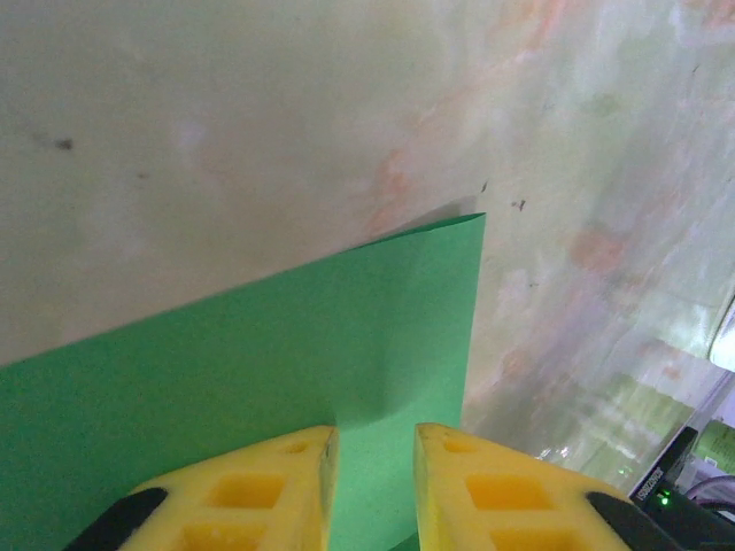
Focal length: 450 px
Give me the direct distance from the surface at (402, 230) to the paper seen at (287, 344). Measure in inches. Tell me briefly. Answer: Around 1 inch.
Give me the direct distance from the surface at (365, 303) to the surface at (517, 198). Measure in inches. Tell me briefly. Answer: Around 2 inches.
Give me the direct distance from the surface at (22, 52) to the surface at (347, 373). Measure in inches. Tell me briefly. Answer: Around 3 inches.
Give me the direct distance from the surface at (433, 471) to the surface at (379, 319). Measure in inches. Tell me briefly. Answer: Around 1 inch.
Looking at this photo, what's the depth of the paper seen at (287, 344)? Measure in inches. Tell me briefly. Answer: Estimated at 3 inches.
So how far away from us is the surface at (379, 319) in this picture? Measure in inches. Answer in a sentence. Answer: It's roughly 3 inches from the lens.
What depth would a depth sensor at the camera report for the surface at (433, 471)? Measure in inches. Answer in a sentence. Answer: It's roughly 3 inches from the lens.
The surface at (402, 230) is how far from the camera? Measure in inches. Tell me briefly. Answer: Roughly 3 inches from the viewpoint.
